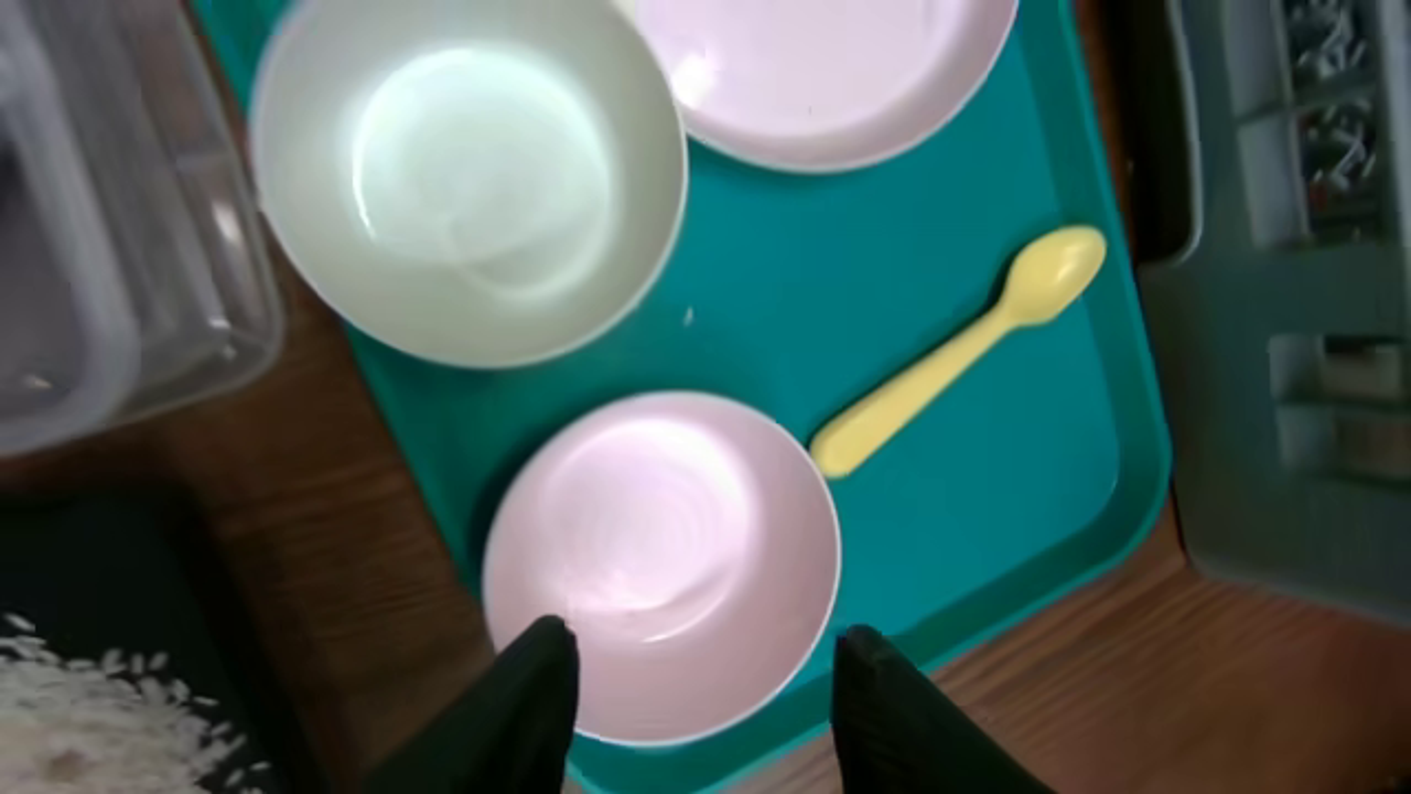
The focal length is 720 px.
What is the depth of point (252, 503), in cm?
24.1
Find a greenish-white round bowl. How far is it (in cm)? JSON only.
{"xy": [461, 179], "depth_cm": 24.2}
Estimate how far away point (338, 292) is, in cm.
20.2
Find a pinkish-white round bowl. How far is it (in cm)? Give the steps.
Pixel: (660, 550)
Edges: (550, 442), (782, 687)
Size in the image = √((782 - 550)² + (687 - 442)²) = 337 px
Real size ≈ 11.8 cm
Distance from the camera = focal length × real size / size in the image = 720 × 11.8 / 337 = 25.2 cm
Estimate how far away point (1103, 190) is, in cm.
30.8
